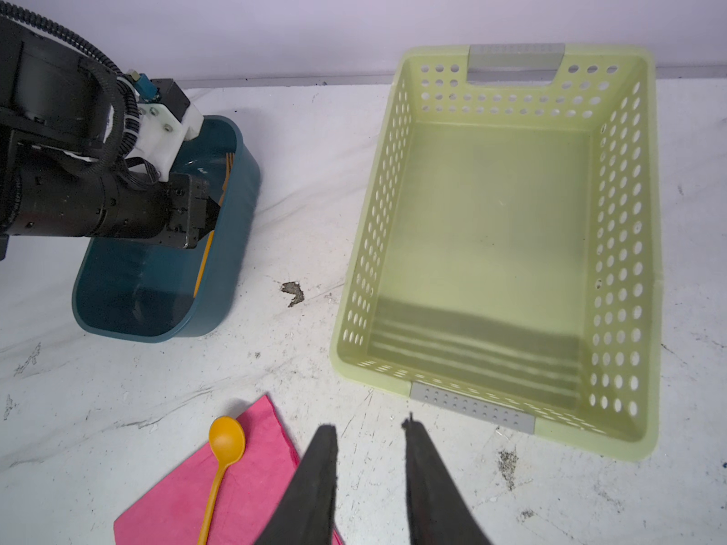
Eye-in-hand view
If the image centre were the origin and the x-axis pointed left, would the pale green perforated basket at x=503, y=286's x value be positive or negative?
(a) negative
(b) positive
Answer: (a) negative
If I add a logo on one half, which half makes it overlap the part of the dark blue bin at x=133, y=301, right or left?
(a) right
(b) left
Answer: (b) left
Of the two upright gridlines in a rule-of-thirds overlay, which one, right or left, is closer to the pale green perforated basket at x=503, y=286?
(a) left
(b) right
Answer: (b) right
